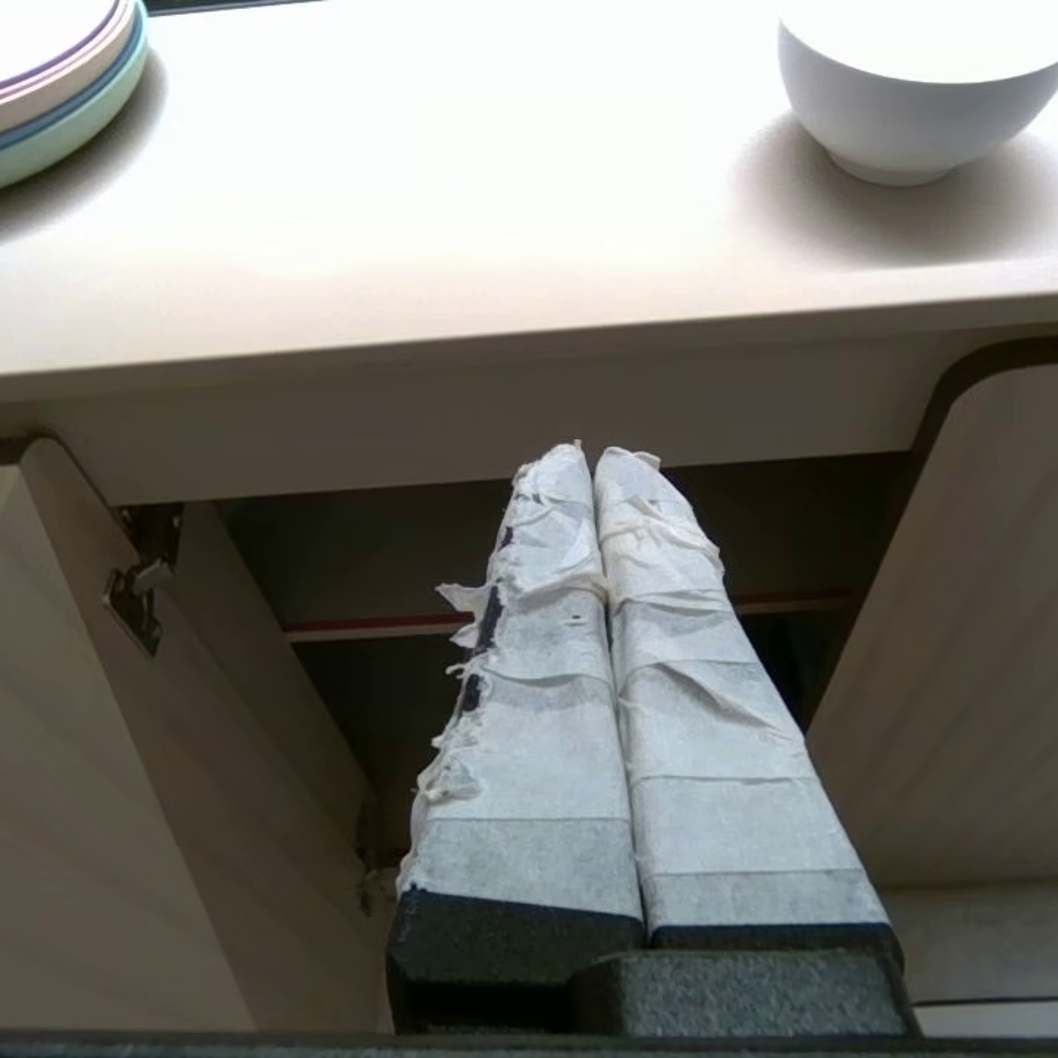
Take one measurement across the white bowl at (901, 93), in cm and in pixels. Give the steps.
True span ≈ 9.3 cm
Opposite edges: (788, 93), (1054, 93)
Apparent span = 1054 - 788 = 266 px
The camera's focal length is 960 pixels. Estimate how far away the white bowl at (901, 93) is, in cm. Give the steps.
Distance from the camera = focal length × true span / apparent span = 960 × 9.3 / 266 = 33.6 cm
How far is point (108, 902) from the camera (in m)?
0.468
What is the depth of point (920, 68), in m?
0.406
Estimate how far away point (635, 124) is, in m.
0.444
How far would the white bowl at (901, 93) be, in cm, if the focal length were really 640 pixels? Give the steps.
Distance from the camera = focal length × true span / apparent span = 640 × 9.3 / 266 = 22.4 cm
